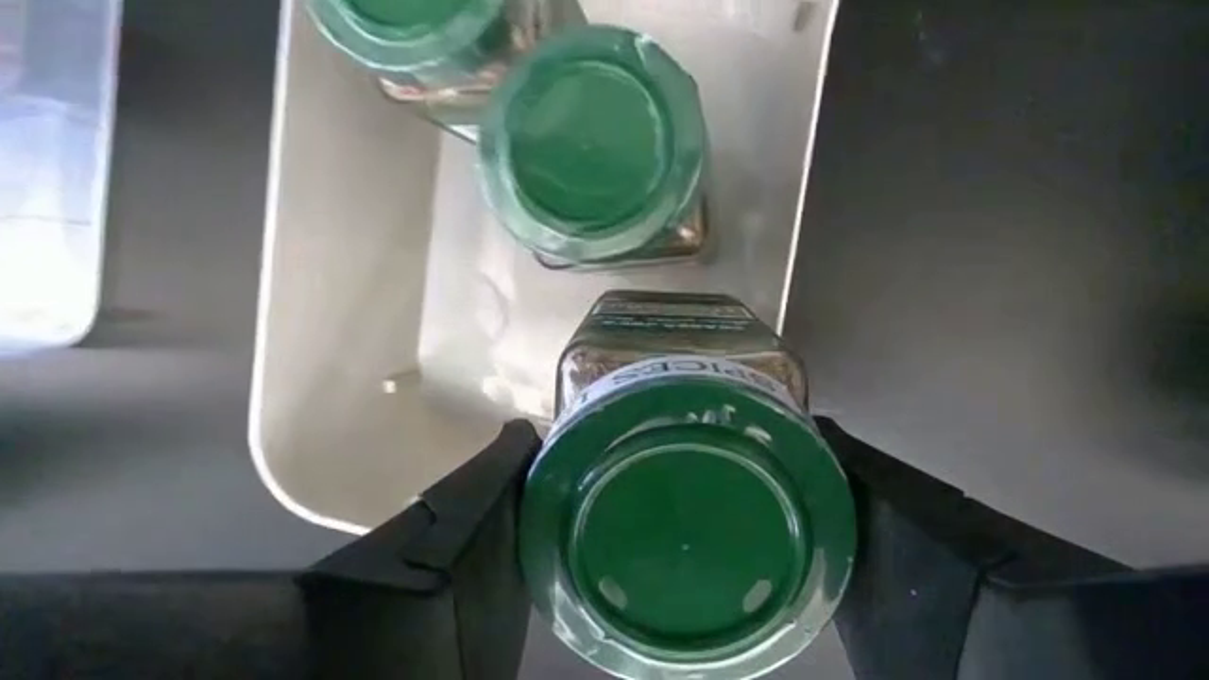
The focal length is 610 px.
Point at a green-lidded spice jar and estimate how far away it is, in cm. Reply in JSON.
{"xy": [594, 148], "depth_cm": 11.4}
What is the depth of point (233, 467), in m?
0.262
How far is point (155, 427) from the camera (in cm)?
26.8
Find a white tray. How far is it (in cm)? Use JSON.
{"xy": [405, 293], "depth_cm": 22.2}
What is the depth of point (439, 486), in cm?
7.8
